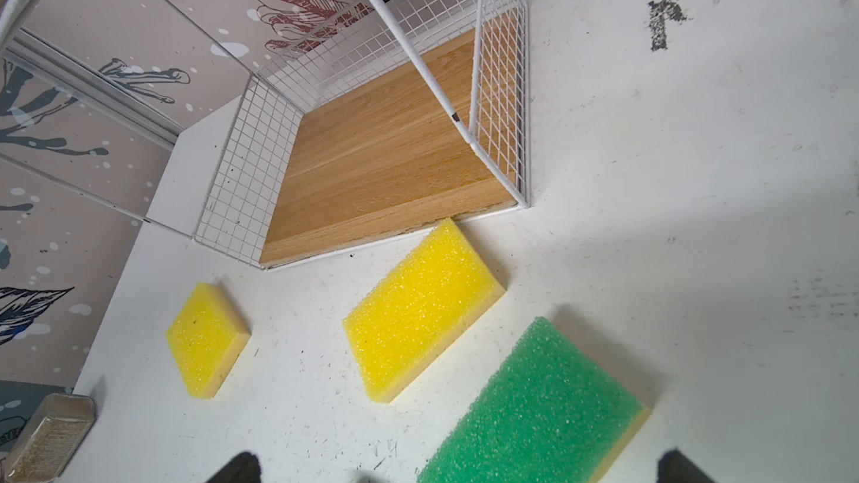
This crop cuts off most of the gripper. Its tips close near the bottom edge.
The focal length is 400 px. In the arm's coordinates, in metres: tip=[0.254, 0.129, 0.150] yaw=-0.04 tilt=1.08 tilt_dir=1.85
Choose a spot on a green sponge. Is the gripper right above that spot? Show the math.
Green sponge: at (550, 422)
Going straight down, the gripper lands at: (589, 477)
Gap right in the picture ≈ -0.016 m
Gap up in the picture ≈ 0.022 m
Picture right, in the arm's axes = (cos(yaw), sin(yaw)) = (cos(-0.04), sin(-0.04)) = (0.999, -0.040)
Picture up, in the arm's axes = (-sin(yaw), cos(yaw)) = (0.040, 0.999)
Move = gap right * picture right + gap up * picture up = -0.016 * (0.999, -0.040) + 0.022 * (0.040, 0.999) = (-0.015, 0.023) m
New position = tip + move = (0.254, 0.129) + (-0.015, 0.023) = (0.239, 0.152) m
Length of the move = sqrt((-0.015)^2 + 0.023^2) = 0.027 m
Lined up (within 0.02 m)? 0.027 >= 0.02, so no
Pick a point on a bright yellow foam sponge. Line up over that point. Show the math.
Bright yellow foam sponge: at (439, 289)
Going straight down, the gripper lands at: (589, 477)
Gap right in the picture ≈ -0.083 m
Gap up in the picture ≈ 0.107 m
Picture right, in the arm's axes = (cos(yaw), sin(yaw)) = (cos(-0.04), sin(-0.04)) = (0.999, -0.040)
Picture up, in the arm's axes = (-sin(yaw), cos(yaw)) = (0.040, 0.999)
Move = gap right * picture right + gap up * picture up = -0.083 * (0.999, -0.040) + 0.107 * (0.040, 0.999) = (-0.079, 0.110) m
New position = tip + move = (0.254, 0.129) + (-0.079, 0.110) = (0.175, 0.239) m
Length of the move = sqrt((-0.079)^2 + 0.110^2) = 0.135 m
Lined up to begin with (within 0.02 m)? 0.135 >= 0.02, so no
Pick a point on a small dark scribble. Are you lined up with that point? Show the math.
Small dark scribble: at (664, 9)
Going straight down, the gripper lands at: (589, 477)
Gap right in the picture ≈ 0.098 m
Gap up in the picture ≈ 0.274 m
Picture right, in the arm's axes = (cos(yaw), sin(yaw)) = (cos(-0.04), sin(-0.04)) = (0.999, -0.040)
Picture up, in the arm's axes = (-sin(yaw), cos(yaw)) = (0.040, 0.999)
Move = gap right * picture right + gap up * picture up = 0.098 * (0.999, -0.040) + 0.274 * (0.040, 0.999) = (0.109, 0.270) m
New position = tip + move = (0.254, 0.129) + (0.109, 0.270) = (0.363, 0.399) m
Length of the move = sqrt(0.109^2 + 0.270^2) = 0.291 m
Lined up (within 0.02 m)? 0.291 >= 0.02, so no
